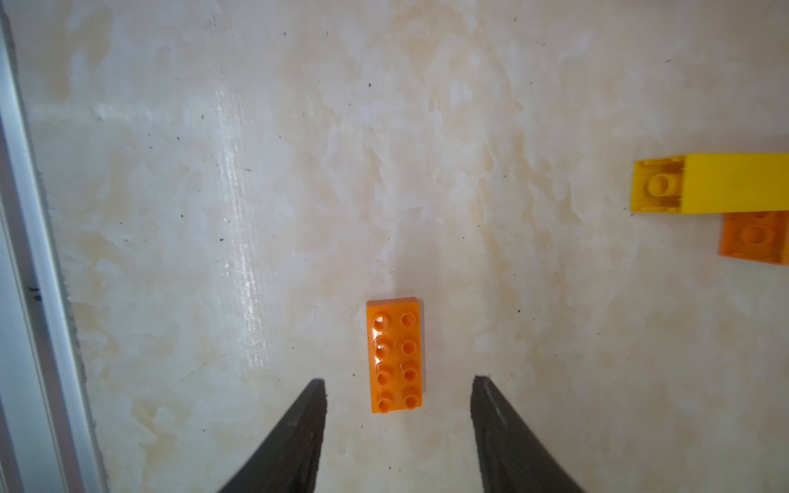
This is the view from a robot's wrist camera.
the flat orange plate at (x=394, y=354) camera distance: 17 cm
